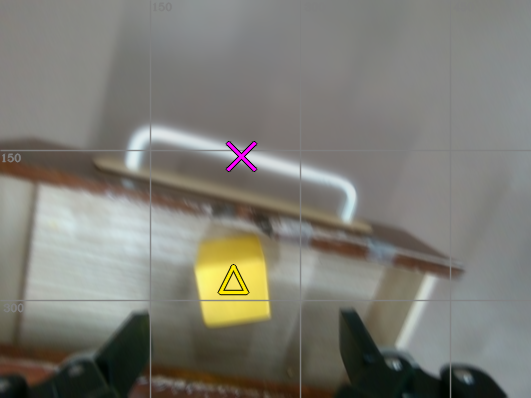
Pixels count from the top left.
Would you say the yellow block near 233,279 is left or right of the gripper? Left, as far as I can tell.
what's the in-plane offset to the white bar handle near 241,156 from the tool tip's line Correction is 0.6 cm to the left and 8.2 cm up.
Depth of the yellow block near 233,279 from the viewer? About 21.9 cm.
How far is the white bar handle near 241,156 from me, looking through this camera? It's about 21.8 cm away.
